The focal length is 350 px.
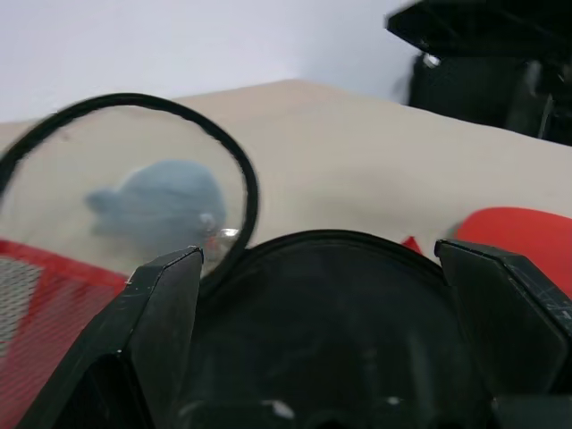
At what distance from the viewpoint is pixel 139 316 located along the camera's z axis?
2.50 inches

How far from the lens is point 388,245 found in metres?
0.264

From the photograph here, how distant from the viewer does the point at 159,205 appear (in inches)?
9.56

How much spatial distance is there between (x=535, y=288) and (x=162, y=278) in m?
0.075

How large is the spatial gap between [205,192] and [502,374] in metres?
0.218

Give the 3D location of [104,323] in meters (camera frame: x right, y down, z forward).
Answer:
(-0.033, 0.019, 0.063)

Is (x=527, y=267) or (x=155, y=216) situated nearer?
(x=527, y=267)

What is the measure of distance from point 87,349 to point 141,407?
0.57 inches

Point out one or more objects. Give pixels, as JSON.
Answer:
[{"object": "black fabric", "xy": [322, 305]}]

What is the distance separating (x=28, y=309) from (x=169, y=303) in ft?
0.542

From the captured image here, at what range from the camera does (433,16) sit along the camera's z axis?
16.7cm

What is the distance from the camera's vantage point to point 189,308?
90mm

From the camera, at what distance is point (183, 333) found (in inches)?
3.28

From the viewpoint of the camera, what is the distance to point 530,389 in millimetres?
65

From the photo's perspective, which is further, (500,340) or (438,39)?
(438,39)

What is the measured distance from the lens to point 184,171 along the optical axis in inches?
10.27

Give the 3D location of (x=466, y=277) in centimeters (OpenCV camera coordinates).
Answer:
(4.5, 1.5, 8.8)

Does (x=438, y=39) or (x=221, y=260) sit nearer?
(x=438, y=39)
